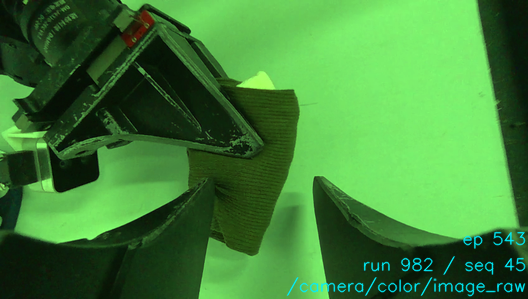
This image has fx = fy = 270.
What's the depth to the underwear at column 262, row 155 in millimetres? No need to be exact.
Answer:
145 millimeters
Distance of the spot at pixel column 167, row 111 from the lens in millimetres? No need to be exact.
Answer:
145 millimeters
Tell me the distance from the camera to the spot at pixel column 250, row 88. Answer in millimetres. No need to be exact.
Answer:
141 millimeters
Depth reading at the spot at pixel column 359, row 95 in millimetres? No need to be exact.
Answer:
169 millimeters
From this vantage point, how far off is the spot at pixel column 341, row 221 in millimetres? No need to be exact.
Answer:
93 millimeters
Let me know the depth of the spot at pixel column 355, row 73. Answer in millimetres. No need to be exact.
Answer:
172 millimeters
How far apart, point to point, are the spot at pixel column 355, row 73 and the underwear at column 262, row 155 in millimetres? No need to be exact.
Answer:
84 millimeters
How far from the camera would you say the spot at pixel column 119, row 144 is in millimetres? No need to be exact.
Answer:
195 millimeters
